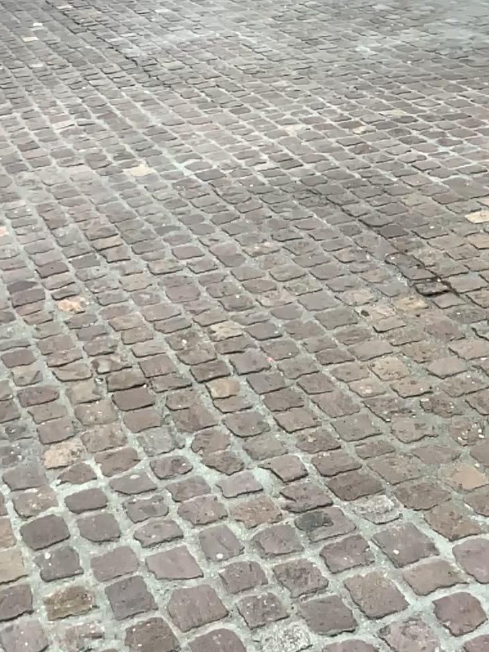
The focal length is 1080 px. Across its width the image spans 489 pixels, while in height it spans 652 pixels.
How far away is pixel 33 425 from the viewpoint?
2639 mm

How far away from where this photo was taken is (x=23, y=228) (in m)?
3.78

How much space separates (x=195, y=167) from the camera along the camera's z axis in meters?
4.20

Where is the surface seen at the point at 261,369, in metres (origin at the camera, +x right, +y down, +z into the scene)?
(0.04, 0.11, 2.82)

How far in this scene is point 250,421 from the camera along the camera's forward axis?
2.60 m

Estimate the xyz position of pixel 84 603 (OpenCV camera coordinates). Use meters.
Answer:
(-0.31, 0.53, 2.06)

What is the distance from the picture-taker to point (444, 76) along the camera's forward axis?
5066 millimetres

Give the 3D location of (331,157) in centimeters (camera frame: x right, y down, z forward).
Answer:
(34, -65, 422)

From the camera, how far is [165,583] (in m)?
2.10

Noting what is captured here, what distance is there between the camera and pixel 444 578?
6.85 feet

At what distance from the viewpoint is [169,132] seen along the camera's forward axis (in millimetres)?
4588

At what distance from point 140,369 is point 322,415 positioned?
53cm

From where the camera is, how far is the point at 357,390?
8.89ft
